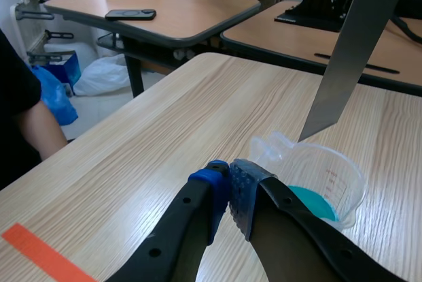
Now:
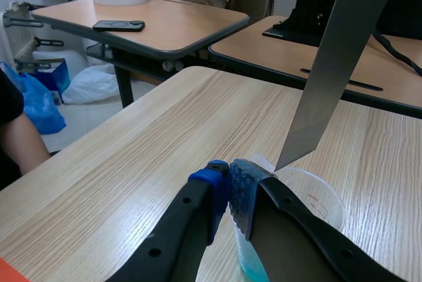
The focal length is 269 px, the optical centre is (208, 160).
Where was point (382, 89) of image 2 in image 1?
[398, 72]
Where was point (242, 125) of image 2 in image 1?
[257, 109]
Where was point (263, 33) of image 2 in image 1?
[275, 19]
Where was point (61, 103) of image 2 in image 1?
[73, 95]
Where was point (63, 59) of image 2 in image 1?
[74, 51]
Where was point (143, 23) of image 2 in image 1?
[154, 11]
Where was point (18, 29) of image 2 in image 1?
[30, 22]
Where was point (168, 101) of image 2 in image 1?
[182, 86]
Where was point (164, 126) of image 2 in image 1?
[179, 110]
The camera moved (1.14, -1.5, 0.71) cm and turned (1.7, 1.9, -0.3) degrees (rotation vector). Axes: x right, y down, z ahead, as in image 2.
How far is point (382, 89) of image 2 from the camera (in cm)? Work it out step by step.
In image 1: (398, 72)
Lens distortion: small
With the camera's turn undone = (398, 72) rotated by (-1.7, -1.9, 0.3) degrees = (384, 84)
Parallax in y = 84 - 89 = -5 px, too small to triangulate
Estimated depth ≈ 56.5 cm
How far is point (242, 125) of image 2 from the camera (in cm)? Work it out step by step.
In image 1: (257, 109)
Lens distortion: small
With the camera's turn undone = (257, 109) rotated by (-1.7, -1.9, 0.3) degrees = (248, 118)
Parallax in y = 118 - 125 = -7 px, too small to triangulate
Estimated depth ≈ 46.6 cm
